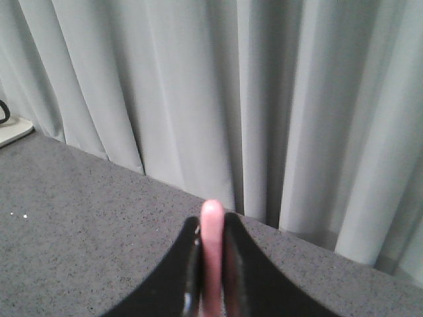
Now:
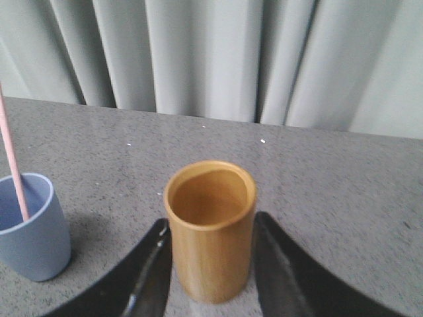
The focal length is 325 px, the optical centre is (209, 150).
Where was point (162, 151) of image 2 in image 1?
out of view
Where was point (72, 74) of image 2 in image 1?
[237, 179]
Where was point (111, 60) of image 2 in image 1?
[296, 181]
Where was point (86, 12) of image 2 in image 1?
[280, 122]
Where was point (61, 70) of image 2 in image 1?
[227, 174]
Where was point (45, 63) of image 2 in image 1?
[214, 166]
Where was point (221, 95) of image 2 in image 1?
out of view
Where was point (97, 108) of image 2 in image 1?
[259, 227]
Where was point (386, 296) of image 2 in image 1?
out of view
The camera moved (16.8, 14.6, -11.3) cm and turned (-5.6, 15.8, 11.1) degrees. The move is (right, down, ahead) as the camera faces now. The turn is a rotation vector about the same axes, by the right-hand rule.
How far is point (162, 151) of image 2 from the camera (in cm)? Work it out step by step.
Same point in image 1: out of view, so can't triangulate
Estimated depth ≈ 52.6 cm
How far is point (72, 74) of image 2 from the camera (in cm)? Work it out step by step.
Same point in image 1: (237, 179)
Lens distortion: small
With the camera's turn undone = (237, 179) rotated by (5.6, -15.8, -11.1) degrees = (149, 150)
Shift in x = 149 − 72 = 77 px
Pixels from centre = 149 − 209 = -60 px
Depth = (focal length × move right − pixels from centre × move ahead) / shift = (325 × 16.8 − (-60) × (-11.3)) / 77 = (5460 − 678) / 77 = 4782 / 77 = 62.1 cm
